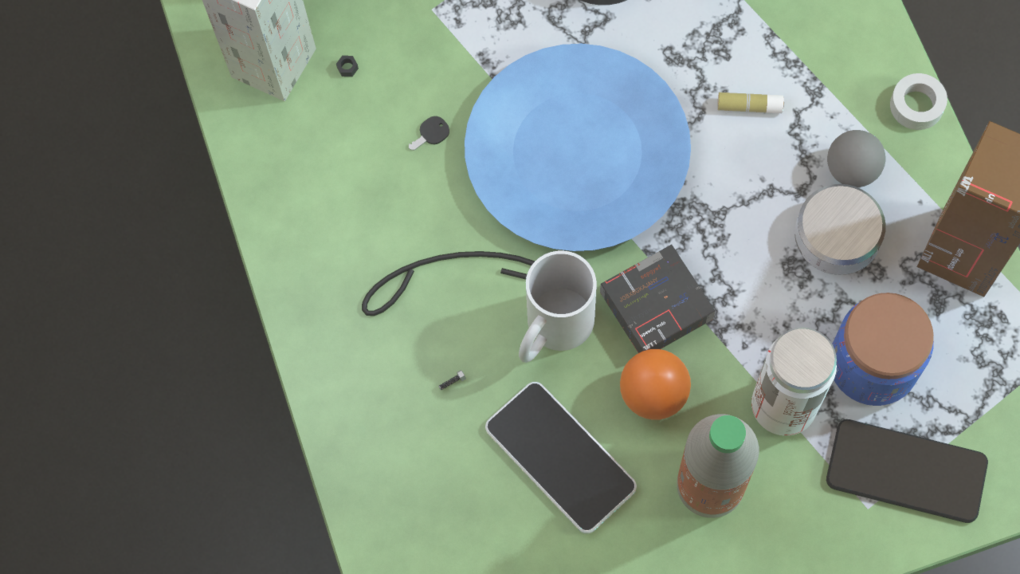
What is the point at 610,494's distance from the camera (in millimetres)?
1718

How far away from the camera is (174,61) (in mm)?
2632

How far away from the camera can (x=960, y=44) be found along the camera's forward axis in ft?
8.562

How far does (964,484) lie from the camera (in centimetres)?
171.3

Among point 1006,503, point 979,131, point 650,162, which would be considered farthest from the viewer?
point 979,131

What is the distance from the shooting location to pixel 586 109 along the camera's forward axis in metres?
1.856

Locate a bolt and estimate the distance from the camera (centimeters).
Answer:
(453, 379), 176.1 centimeters

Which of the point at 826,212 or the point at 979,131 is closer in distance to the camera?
the point at 826,212

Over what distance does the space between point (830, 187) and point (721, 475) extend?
355 mm

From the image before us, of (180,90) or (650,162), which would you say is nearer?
(650,162)

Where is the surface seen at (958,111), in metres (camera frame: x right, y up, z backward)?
(0.630, 0.247, -2.575)

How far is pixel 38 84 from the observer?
8.611 feet

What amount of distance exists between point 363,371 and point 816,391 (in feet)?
1.449

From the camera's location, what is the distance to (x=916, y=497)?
5.608 ft

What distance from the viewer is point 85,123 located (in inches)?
102.45

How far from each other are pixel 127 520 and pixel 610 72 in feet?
3.186

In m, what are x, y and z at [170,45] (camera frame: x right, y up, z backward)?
(-0.490, 0.348, -2.641)

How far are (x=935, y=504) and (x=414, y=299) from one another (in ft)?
1.749
